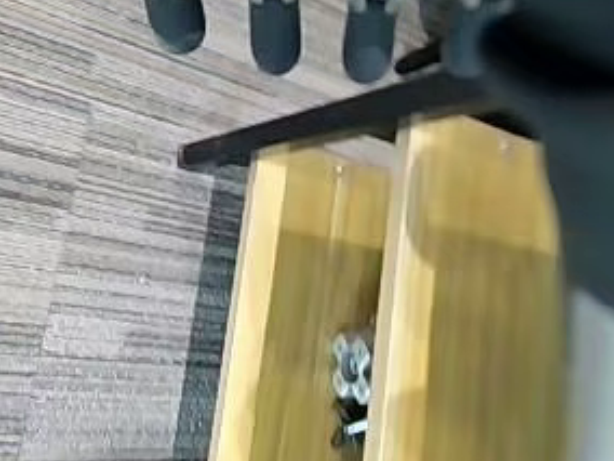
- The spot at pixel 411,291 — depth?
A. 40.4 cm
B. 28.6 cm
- A. 40.4 cm
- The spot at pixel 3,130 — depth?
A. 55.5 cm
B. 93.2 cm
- A. 55.5 cm
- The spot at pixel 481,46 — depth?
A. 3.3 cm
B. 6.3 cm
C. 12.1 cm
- B. 6.3 cm
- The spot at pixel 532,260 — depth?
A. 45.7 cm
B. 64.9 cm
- A. 45.7 cm
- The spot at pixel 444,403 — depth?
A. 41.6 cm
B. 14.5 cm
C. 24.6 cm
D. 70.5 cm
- A. 41.6 cm
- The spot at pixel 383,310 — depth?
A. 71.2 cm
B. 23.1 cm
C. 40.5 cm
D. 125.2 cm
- C. 40.5 cm
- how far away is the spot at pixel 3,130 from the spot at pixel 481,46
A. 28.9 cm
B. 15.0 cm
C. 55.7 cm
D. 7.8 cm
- C. 55.7 cm
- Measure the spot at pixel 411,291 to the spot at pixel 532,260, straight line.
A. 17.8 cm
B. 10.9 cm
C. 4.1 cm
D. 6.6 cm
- B. 10.9 cm
